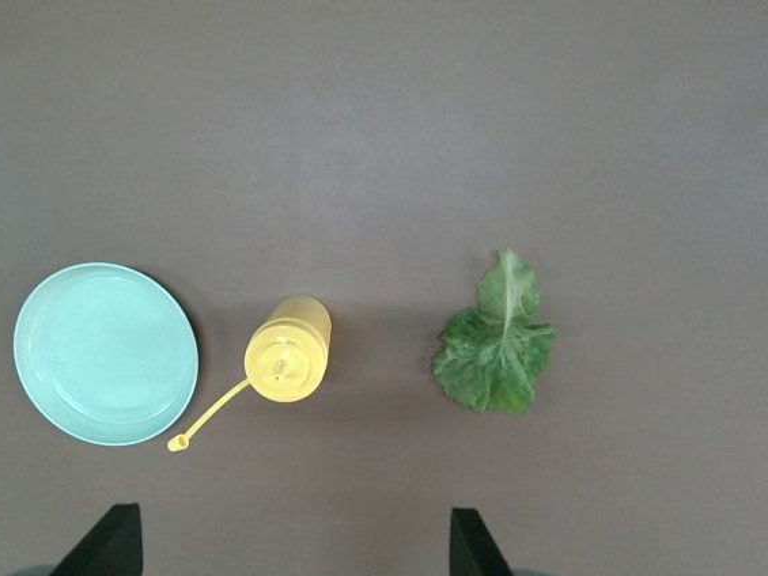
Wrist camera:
Question: Knock the lettuce leaf into the yellow squeeze bottle at (x=288, y=349): which way does the yellow squeeze bottle at (x=288, y=349) go on camera, right or left?
Answer: Left.

Question: After rotating the image a quarter turn to the left, would the yellow squeeze bottle at (x=288, y=349) sit below or above the lettuce leaf?
Answer: Below.

